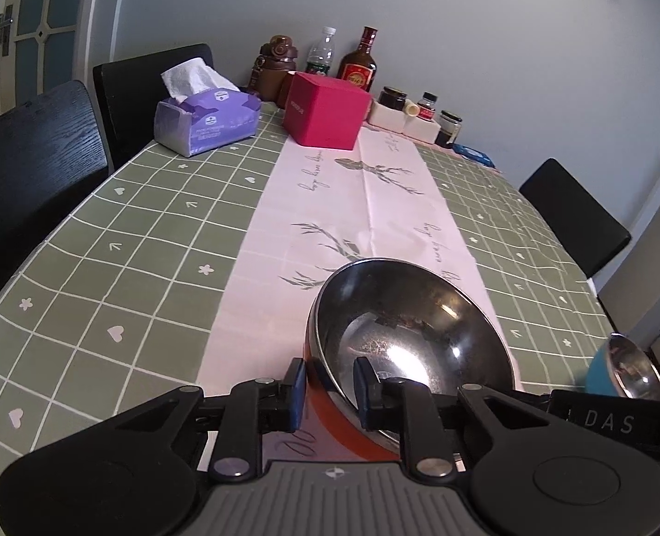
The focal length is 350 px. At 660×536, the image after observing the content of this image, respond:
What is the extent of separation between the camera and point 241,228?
37.0 centimetres

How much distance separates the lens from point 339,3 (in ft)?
2.385

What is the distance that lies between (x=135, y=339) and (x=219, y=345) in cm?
6.7

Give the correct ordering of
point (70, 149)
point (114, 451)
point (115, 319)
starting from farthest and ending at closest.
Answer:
1. point (70, 149)
2. point (115, 319)
3. point (114, 451)

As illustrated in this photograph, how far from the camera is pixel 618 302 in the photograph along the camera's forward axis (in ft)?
6.497

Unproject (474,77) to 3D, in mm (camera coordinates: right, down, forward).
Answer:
(415, -561, 835)

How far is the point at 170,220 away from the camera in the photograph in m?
0.345

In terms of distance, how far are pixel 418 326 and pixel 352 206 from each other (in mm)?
277

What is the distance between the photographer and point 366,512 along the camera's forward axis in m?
0.047

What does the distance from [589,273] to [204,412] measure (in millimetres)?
727

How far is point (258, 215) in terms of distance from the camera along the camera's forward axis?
1.303ft

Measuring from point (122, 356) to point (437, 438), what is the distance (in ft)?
0.761

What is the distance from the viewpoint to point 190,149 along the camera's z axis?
0.459 m

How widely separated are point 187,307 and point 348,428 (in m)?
0.181

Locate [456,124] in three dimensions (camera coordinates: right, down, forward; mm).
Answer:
(354, -410, 872)

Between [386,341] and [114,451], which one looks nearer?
[114,451]

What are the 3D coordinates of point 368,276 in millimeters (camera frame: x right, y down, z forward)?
(24, 5, 216)

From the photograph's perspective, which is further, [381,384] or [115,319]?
[115,319]

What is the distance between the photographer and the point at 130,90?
45.0 cm

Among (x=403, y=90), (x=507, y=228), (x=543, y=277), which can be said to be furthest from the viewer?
(x=403, y=90)

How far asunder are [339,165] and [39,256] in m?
0.472

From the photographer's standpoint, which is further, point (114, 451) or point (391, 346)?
point (391, 346)

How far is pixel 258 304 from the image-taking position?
293mm
